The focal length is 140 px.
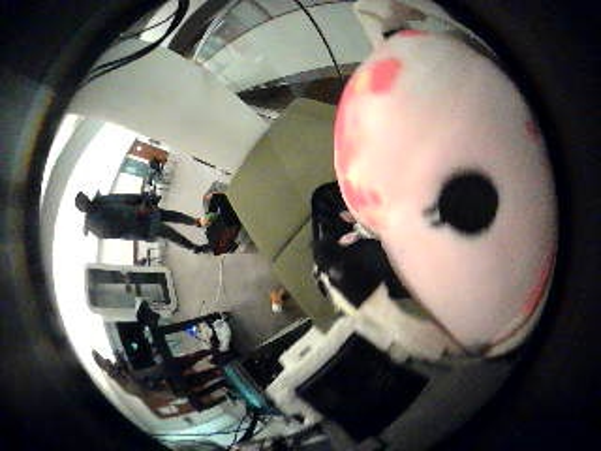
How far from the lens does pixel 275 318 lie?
103.9 cm

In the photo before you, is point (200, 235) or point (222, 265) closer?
point (222, 265)

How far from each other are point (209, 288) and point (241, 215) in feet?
4.88

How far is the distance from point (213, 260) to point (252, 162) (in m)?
1.40

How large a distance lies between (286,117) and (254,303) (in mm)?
1455

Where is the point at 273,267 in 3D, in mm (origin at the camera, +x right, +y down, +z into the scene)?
(-103, 194, 581)

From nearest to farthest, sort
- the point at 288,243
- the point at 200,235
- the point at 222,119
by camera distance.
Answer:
1. the point at 288,243
2. the point at 222,119
3. the point at 200,235

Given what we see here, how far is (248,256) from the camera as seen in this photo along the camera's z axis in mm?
1262

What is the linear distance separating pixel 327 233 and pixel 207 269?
6.045 ft

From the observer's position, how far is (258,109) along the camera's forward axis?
1.75 metres

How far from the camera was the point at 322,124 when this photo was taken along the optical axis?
55.8cm

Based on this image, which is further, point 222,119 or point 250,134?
point 250,134

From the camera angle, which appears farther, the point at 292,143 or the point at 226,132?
the point at 226,132

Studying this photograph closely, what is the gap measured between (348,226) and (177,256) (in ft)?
10.73

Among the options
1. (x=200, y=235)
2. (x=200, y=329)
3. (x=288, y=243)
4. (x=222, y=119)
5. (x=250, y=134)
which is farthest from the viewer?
(x=200, y=235)

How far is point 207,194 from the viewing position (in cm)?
148.3

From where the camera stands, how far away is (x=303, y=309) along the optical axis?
0.49m

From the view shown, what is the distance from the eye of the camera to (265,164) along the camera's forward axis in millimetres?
683

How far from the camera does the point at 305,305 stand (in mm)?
489

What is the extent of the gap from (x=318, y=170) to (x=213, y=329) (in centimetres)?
161.4

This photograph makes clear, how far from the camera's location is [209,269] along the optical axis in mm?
1587

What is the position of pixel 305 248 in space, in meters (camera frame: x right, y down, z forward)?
(0.028, 0.099, 0.518)

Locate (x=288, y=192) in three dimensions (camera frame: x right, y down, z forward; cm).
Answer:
(-3.9, -12.5, 58.9)
